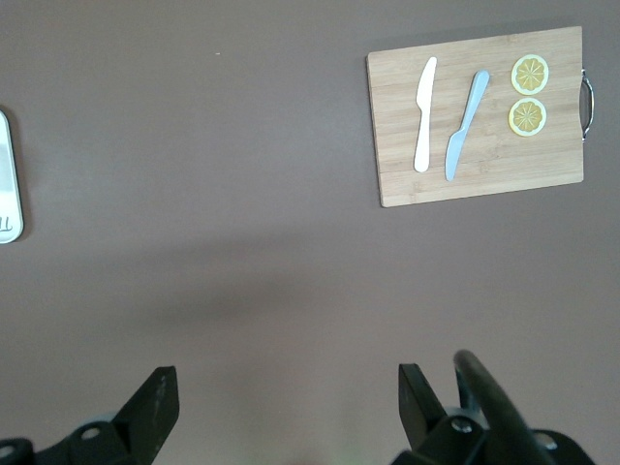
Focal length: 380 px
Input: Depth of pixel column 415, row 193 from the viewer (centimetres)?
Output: 60.3 centimetres.
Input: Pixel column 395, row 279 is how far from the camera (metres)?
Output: 0.635 metres.
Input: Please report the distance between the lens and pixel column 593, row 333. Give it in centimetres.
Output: 65.5 centimetres.
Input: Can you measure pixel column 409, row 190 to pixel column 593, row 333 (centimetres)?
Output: 42.3 centimetres.
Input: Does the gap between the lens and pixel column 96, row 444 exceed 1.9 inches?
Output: Yes.
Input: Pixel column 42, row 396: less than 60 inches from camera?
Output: Yes.
